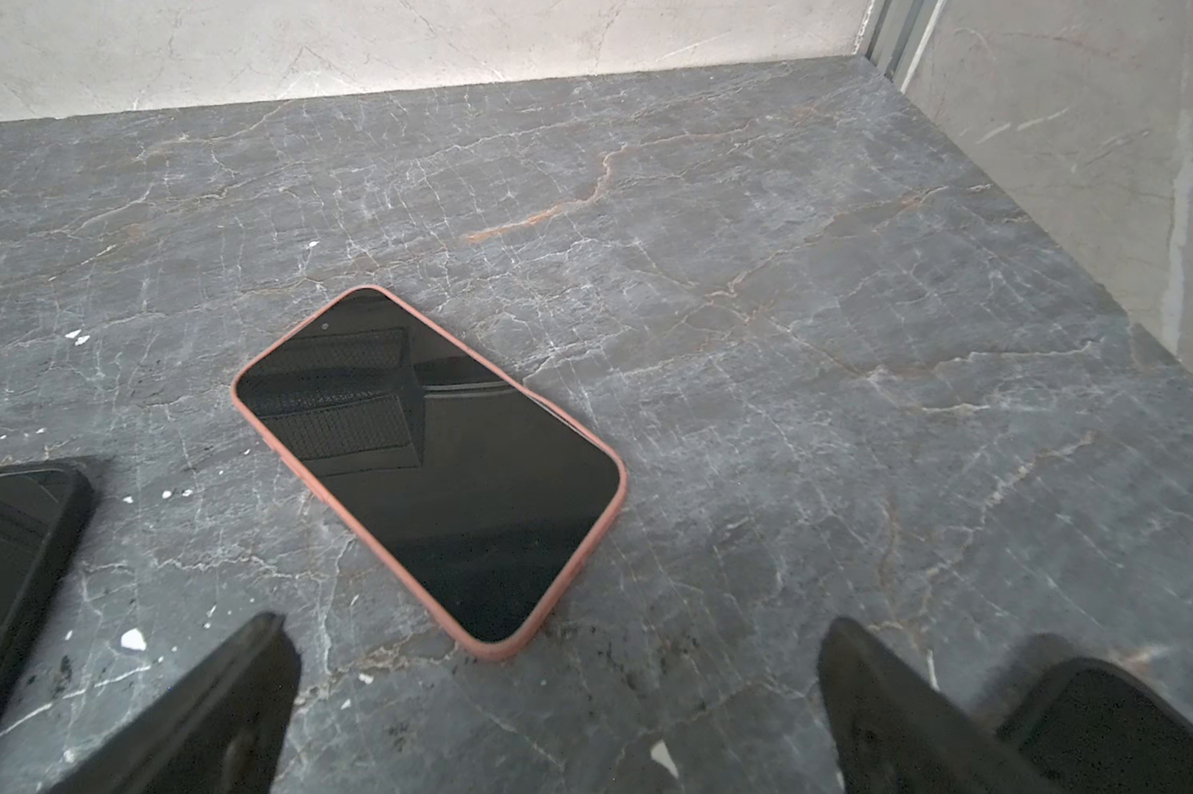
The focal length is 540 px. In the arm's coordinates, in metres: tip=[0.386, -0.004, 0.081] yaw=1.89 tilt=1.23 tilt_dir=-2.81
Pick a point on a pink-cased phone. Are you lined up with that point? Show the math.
Pink-cased phone: at (427, 462)
Where the gripper would land, going straight down: (570, 724)
Gap right in the image ≈ -0.050 m
Gap up in the image ≈ 0.069 m
Image right, in the arm's axes = (cos(yaw), sin(yaw)) = (cos(1.89), sin(1.89)) = (-0.314, 0.949)
Image up, in the arm's axes = (-sin(yaw), cos(yaw)) = (-0.949, -0.314)
Move = gap right × image right + gap up × image up = -0.050 × (-0.314, 0.949) + 0.069 × (-0.949, -0.314) = (-0.050, -0.069) m
Goal = tip + move = (0.386, -0.004) + (-0.050, -0.069) = (0.336, -0.073) m
Distance to move = √((-0.050)² + (-0.069)²) = 0.085 m
Lined up (within 0.02 m)? 0.085 ≥ 0.02, so no
